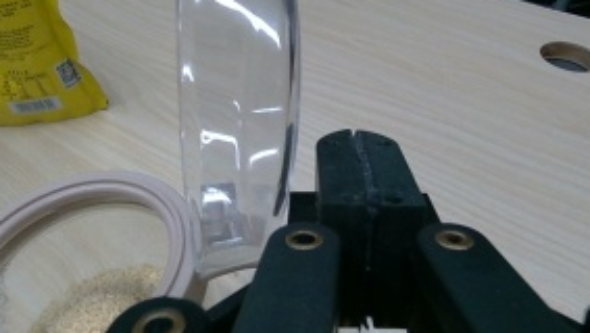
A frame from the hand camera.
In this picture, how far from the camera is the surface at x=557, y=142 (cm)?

30.6 centimeters

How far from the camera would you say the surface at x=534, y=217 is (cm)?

26.4 centimeters

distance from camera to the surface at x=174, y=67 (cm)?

39.1 centimeters

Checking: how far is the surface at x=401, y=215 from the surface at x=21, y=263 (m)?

0.151 meters

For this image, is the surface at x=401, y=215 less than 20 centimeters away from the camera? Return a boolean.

true

